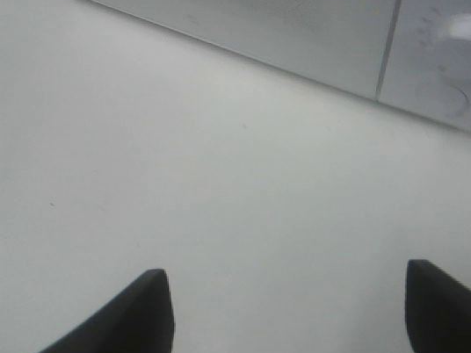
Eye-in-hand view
1. How far above or below the gripper's pointing line does the round button located at [467, 45] sit in the in-hand camera? Round it.
5 cm up.
2. Side offset from my fingertips to the round button located at [467, 45]? Round it.
11 cm to the right.
